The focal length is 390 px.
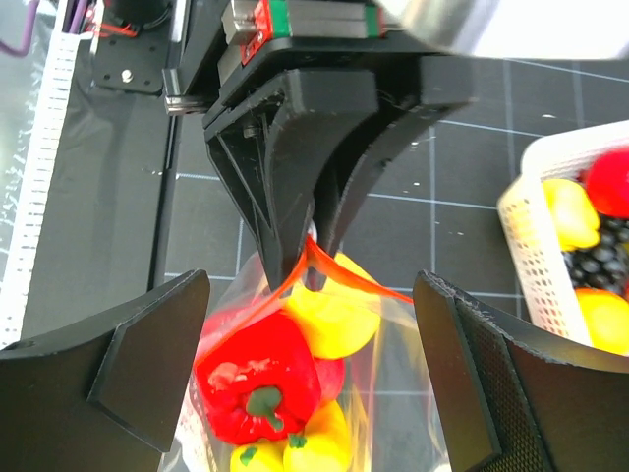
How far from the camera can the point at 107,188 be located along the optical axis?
383 millimetres

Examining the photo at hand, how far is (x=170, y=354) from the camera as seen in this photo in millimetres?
112

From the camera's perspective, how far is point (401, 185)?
0.45 metres

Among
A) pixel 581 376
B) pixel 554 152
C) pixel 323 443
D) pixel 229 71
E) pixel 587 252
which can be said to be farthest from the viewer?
pixel 587 252

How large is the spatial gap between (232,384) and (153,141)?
0.951 feet

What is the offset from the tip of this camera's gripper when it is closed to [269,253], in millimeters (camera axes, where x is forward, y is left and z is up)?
(20, 18, 10)

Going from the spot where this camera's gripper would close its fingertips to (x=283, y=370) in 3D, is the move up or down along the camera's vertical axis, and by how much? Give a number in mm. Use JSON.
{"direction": "down", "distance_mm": 56}

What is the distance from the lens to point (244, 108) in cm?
11.0

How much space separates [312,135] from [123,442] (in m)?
0.08

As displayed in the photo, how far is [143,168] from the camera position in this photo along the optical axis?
0.39 metres

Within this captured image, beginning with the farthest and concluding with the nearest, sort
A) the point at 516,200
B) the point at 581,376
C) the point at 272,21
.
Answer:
the point at 516,200 > the point at 272,21 > the point at 581,376

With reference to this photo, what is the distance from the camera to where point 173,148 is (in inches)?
15.91

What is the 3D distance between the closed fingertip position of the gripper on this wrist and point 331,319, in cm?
12.0

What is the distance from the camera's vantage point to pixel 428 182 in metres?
0.45

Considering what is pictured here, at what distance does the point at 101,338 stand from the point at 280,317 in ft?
0.52

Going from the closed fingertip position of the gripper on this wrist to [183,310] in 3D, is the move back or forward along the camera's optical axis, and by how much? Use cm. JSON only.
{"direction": "back", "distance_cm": 2.8}

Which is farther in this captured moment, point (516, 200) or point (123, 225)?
point (516, 200)

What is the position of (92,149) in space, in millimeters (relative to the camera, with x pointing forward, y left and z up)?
(386, 226, 87)

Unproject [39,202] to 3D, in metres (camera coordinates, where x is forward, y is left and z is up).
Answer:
(0.369, 0.268, 0.032)

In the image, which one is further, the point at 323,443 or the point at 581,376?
the point at 323,443

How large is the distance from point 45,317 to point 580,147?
0.55 m

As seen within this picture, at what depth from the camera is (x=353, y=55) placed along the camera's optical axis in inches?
3.49

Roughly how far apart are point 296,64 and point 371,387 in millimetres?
375

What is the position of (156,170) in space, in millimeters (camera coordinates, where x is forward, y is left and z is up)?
(395, 164, 67)

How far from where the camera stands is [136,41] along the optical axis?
40.7 cm
